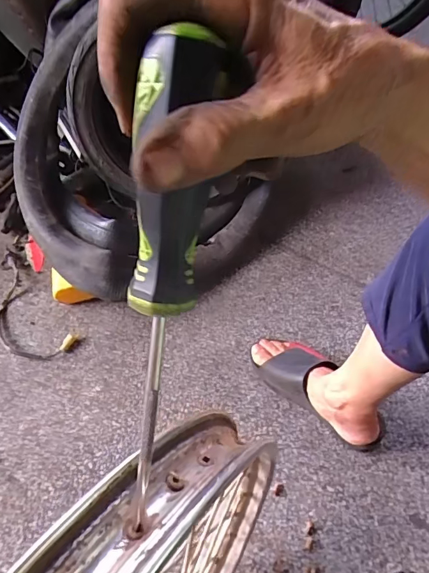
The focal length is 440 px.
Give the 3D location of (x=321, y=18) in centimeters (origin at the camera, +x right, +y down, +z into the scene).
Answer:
(3.8, -9.4, 15.5)

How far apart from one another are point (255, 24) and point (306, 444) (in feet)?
2.119

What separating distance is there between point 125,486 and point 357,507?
0.518 meters

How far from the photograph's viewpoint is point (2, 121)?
108.4 centimetres

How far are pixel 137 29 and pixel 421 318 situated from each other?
364 millimetres

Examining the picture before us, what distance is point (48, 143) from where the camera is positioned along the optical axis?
941mm

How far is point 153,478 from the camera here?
25.2 centimetres

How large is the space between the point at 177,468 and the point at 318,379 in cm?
40.7

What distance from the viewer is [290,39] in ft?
0.495

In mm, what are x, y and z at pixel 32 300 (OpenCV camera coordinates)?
(-346, 27, 839)

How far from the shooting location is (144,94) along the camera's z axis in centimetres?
15.1

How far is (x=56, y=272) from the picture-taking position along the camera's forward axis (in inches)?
31.42

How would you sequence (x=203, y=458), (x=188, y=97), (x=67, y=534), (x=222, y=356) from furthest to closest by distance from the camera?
(x=222, y=356)
(x=203, y=458)
(x=67, y=534)
(x=188, y=97)

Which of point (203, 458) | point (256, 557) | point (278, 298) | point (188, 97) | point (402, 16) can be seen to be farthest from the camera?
point (402, 16)

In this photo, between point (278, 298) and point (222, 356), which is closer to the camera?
point (222, 356)

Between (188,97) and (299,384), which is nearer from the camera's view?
(188,97)

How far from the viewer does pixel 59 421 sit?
2.286ft

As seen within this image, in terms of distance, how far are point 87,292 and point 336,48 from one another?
0.694m

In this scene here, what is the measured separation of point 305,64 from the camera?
0.503 ft

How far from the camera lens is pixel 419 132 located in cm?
19.8

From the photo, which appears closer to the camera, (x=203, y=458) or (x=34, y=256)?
(x=203, y=458)

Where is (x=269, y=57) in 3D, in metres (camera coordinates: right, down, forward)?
(0.019, -0.080, 0.155)

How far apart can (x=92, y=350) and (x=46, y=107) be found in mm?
487
